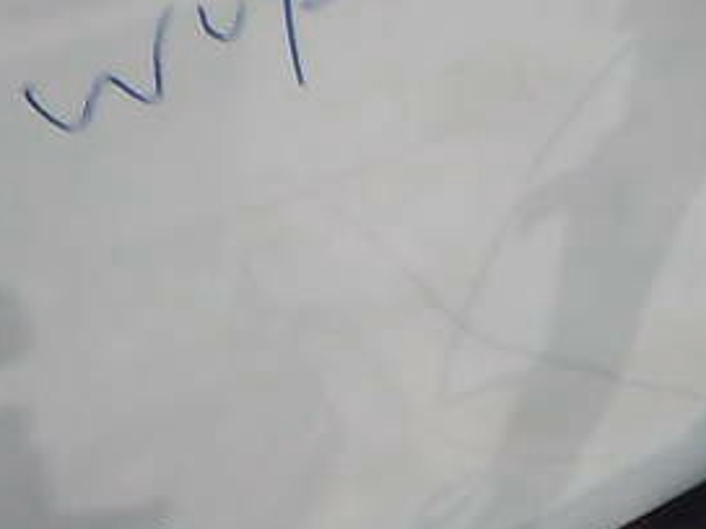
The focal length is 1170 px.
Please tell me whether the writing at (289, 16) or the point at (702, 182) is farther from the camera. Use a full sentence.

Of the writing at (289, 16) and the point at (702, 182), the one with the larger depth is the point at (702, 182).

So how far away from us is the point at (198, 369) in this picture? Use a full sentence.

Measured from the camera, the point at (198, 369) is 49 cm away.

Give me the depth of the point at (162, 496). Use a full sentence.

The distance from the camera to the point at (162, 496) is 52 cm.

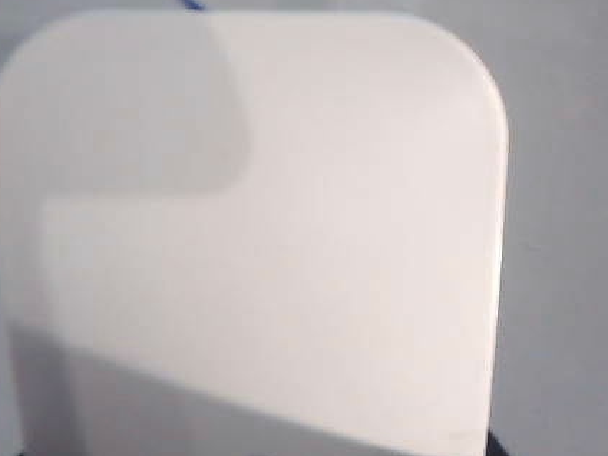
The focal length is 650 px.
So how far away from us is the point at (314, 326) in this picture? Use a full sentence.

Measured from the camera, the point at (314, 326) is 9 cm away.

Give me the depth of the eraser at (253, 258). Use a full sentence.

The distance from the camera to the eraser at (253, 258) is 9 cm.

